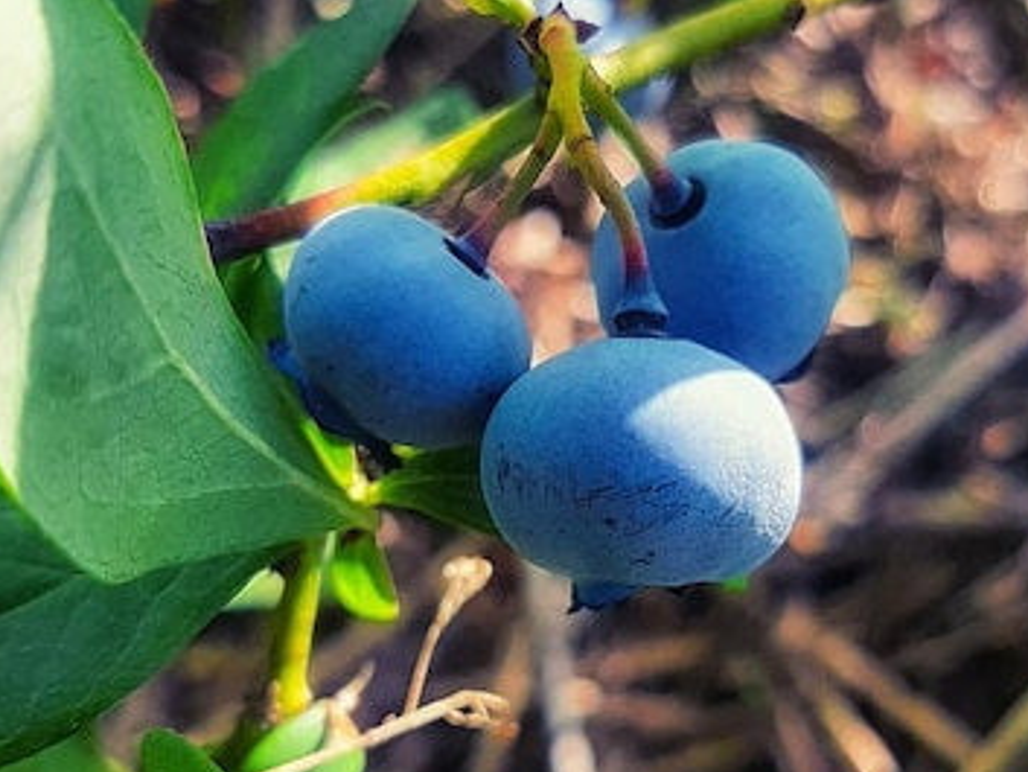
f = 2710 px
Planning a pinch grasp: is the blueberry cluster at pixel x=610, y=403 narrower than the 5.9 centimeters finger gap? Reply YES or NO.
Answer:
YES
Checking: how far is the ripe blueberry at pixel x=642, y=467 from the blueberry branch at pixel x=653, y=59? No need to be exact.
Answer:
3 centimeters
